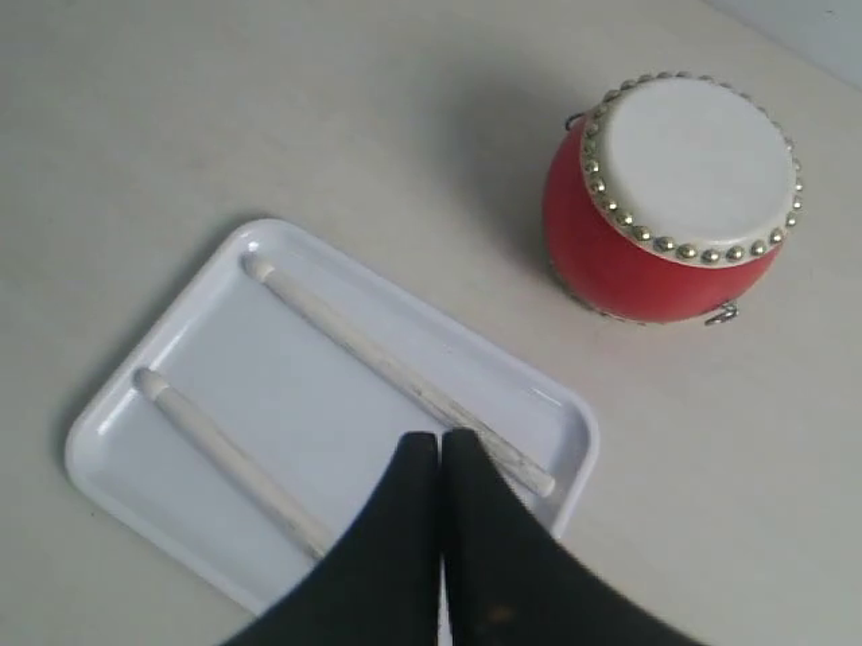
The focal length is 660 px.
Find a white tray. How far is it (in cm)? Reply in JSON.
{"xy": [321, 423], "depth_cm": 39.5}
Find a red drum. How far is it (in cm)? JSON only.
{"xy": [675, 187], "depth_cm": 35.4}
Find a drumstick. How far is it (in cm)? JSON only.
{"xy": [426, 396], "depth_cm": 40.5}
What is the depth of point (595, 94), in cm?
50.8
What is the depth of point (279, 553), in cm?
36.6
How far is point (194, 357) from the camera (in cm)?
40.4
